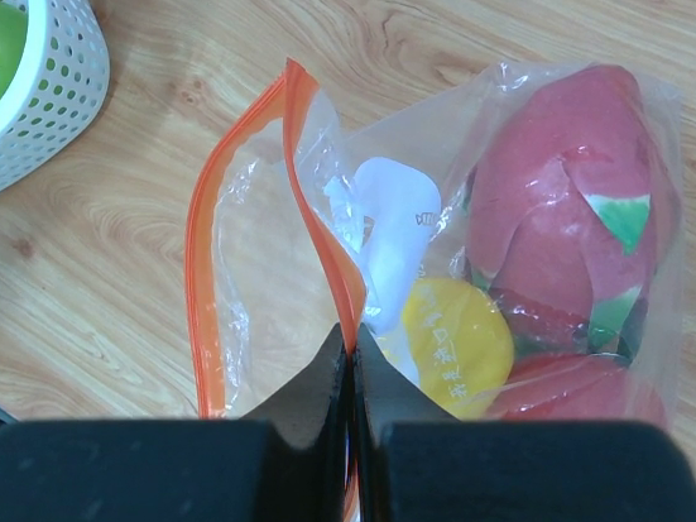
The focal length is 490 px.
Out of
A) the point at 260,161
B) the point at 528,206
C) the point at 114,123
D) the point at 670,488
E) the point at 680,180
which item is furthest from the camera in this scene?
the point at 114,123

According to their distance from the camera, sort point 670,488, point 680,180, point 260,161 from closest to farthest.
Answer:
point 670,488, point 680,180, point 260,161

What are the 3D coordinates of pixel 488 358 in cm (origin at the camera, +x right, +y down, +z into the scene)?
(6.2, 4.3, 21.4)

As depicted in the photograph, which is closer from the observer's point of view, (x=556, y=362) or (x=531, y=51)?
(x=556, y=362)

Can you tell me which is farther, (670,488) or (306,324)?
(306,324)

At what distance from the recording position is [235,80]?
0.322 metres

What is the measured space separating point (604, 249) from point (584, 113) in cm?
5.7

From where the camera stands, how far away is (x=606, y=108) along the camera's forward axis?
198mm

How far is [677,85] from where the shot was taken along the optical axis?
0.266 meters

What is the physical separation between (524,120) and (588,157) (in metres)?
0.034

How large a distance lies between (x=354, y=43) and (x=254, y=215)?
124mm

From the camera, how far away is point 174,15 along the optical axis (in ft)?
1.087

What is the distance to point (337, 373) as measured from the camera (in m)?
0.101

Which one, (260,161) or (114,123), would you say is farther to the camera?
(114,123)

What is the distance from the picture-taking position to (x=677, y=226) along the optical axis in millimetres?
266

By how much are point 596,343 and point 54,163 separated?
365 mm

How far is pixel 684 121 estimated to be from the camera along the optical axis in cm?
26.6

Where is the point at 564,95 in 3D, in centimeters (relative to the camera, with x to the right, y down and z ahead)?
(9.3, -7.1, 20.9)

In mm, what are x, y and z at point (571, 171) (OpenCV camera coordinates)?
(90, -36, 196)

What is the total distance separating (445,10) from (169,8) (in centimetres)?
18.4

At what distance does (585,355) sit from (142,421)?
0.712 ft

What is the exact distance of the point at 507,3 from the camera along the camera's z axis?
0.285m

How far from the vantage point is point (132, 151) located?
33.9cm
